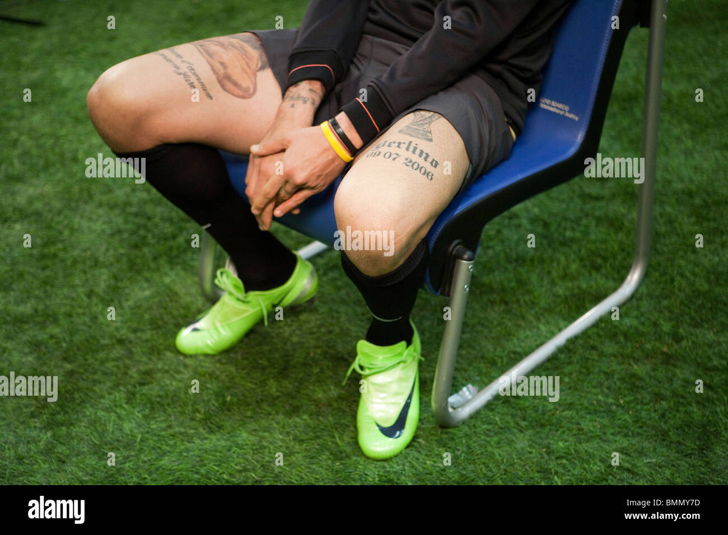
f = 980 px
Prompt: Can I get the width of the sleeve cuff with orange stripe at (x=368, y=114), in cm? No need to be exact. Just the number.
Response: 8

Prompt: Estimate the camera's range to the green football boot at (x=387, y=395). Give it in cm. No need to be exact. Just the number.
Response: 160

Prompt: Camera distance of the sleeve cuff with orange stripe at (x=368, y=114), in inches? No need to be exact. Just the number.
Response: 58

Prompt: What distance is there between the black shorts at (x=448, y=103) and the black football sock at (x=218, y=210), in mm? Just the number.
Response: 423

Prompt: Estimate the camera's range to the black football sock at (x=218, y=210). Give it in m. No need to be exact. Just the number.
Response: 1.61

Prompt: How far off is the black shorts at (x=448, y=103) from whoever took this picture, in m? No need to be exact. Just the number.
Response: 1.46

